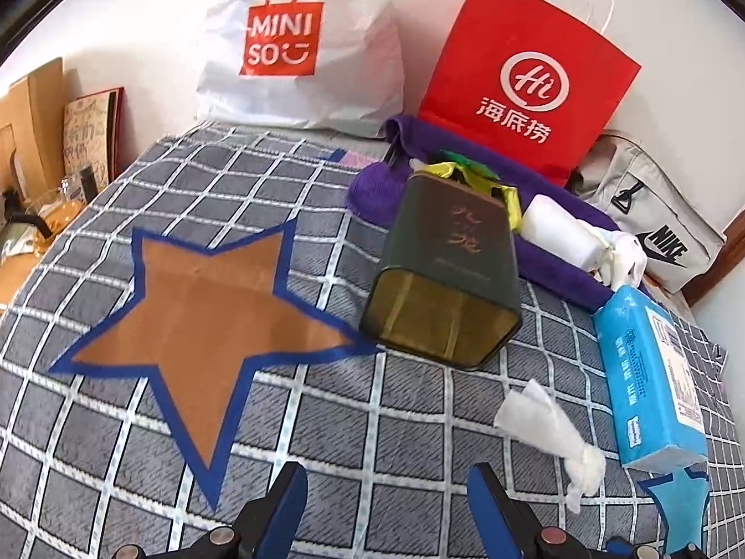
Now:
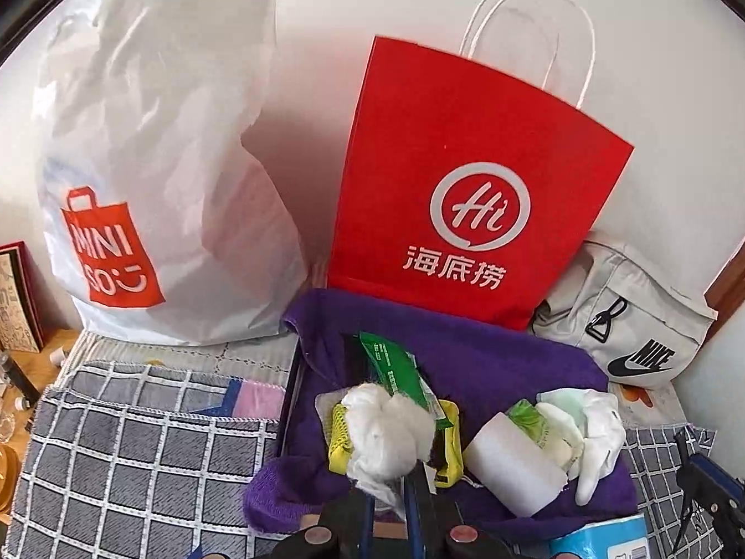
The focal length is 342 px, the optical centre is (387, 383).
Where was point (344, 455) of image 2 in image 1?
hidden
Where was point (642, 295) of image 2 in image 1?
[657, 185]
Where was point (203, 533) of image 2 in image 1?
[301, 211]
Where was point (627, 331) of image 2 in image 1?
[645, 211]
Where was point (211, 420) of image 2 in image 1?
[321, 162]
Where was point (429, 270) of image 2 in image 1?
[495, 117]
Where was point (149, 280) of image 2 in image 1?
[309, 56]
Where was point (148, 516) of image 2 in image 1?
[248, 200]
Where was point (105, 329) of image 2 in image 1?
[227, 114]
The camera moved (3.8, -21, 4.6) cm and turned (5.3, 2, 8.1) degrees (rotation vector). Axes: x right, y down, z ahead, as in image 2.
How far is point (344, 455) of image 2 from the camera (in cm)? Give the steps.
Same point in image 1: hidden, so can't triangulate
Depth ≈ 23.5 cm
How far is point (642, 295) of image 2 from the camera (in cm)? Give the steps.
Same point in image 1: (657, 185)
Lens distortion: too large to triangulate
Depth ≈ 31.4 cm
